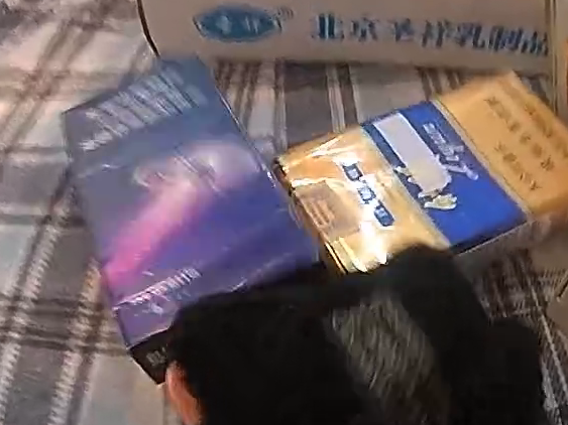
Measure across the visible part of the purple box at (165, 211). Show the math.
Physical span ~ 5.0 cm
Endpoints: (94, 259), (257, 150)
Apparent span = sqrt((257 - 94)**2 + (259 - 150)**2) = 196 px
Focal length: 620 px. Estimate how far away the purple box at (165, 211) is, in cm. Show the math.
Depth = focal length * physical span / apparent span = 620 * 5.0 / 196 = 15.8 cm
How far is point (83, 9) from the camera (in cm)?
24.6
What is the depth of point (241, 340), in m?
0.104
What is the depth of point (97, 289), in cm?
16.7
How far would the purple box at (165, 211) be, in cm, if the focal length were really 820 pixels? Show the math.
Depth = focal length * physical span / apparent span = 820 * 5.0 / 196 = 20.9 cm
